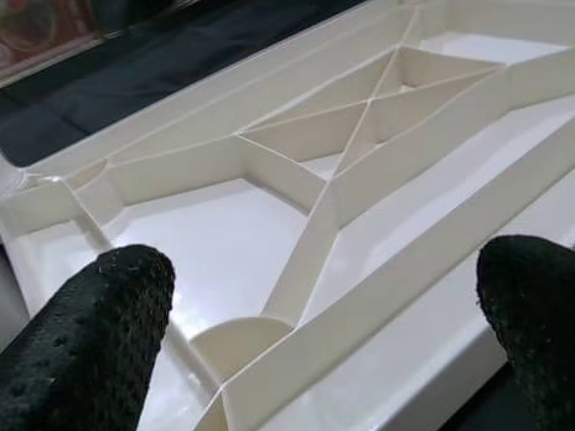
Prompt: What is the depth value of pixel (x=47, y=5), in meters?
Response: Approximately 0.831m.

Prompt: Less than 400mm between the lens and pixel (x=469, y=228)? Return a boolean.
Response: True

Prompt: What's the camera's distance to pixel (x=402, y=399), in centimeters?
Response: Approximately 15.1cm.

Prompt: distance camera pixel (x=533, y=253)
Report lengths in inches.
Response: Approximately 3.4in.

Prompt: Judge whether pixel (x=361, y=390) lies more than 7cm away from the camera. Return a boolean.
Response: True

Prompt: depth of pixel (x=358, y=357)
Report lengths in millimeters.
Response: Approximately 167mm.

